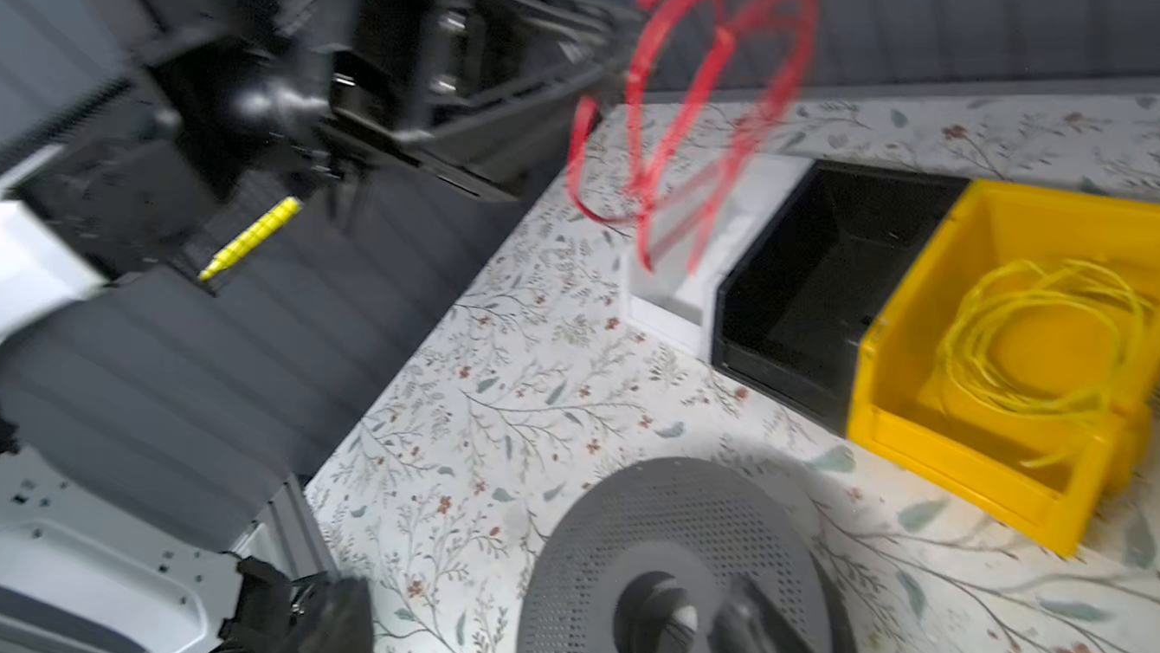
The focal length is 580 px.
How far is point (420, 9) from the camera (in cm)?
20.2
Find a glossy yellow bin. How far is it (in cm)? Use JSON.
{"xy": [899, 426], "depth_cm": 36.0}
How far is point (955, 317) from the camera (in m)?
0.398
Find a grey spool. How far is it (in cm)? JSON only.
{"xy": [646, 552], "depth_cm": 37.9}
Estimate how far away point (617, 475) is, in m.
0.426
